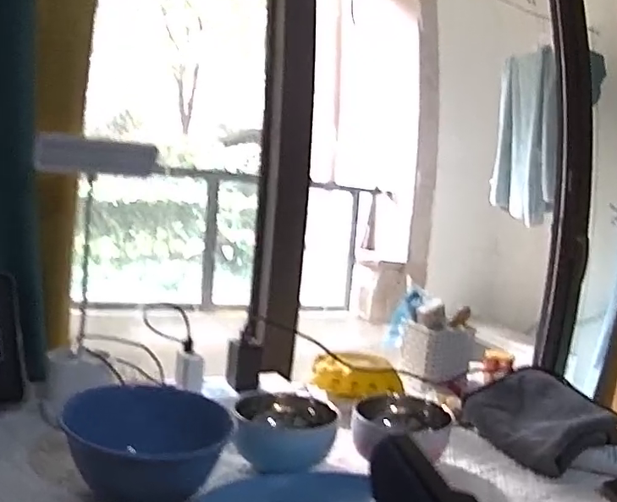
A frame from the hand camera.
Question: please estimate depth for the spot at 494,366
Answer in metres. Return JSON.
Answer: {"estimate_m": 0.841}

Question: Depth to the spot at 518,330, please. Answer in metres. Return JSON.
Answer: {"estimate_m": 2.573}

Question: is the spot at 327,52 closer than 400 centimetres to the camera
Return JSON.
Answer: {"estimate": true}

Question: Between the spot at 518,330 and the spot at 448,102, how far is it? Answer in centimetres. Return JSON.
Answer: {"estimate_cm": 119.8}

